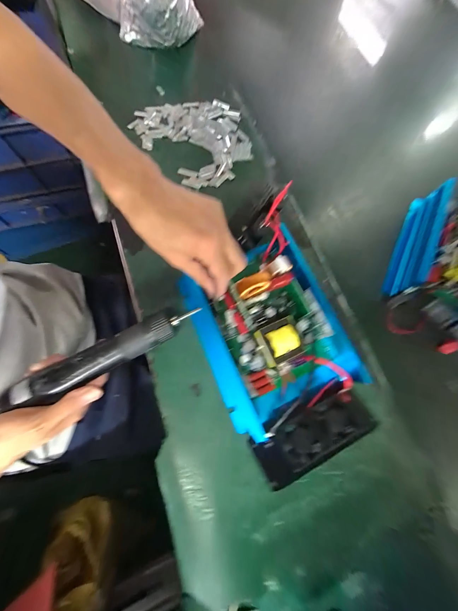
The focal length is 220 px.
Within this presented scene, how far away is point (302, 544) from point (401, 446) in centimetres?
16.0

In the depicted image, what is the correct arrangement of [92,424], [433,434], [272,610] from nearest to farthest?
[272,610], [433,434], [92,424]

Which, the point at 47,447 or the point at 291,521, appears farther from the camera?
the point at 47,447

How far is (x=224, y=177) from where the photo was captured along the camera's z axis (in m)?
0.369

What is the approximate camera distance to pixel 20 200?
721 millimetres

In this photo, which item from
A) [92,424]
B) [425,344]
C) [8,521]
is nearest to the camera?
[425,344]

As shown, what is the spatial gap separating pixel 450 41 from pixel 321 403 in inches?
44.19

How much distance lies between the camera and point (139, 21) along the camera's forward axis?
0.397m

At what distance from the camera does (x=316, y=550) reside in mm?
234

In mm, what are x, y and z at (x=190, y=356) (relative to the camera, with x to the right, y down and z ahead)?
(-50, 66, 284)

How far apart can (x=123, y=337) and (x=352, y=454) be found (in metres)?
0.303

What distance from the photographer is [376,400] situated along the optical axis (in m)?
0.284

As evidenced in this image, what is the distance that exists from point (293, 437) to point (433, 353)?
25.8cm

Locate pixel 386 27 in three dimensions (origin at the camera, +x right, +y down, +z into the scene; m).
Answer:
(0.514, -0.908, 0.721)

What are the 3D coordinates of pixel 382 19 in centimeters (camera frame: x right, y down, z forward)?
(49.9, -92.8, 71.6)

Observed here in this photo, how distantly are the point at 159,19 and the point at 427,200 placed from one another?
545mm

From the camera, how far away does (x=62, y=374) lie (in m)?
0.238

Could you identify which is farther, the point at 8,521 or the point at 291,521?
the point at 8,521

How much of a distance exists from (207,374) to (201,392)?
21 mm

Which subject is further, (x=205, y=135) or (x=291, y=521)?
(x=205, y=135)

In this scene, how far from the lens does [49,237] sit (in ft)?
2.945

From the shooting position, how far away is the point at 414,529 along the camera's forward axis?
248 mm

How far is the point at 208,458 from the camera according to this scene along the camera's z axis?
256 millimetres
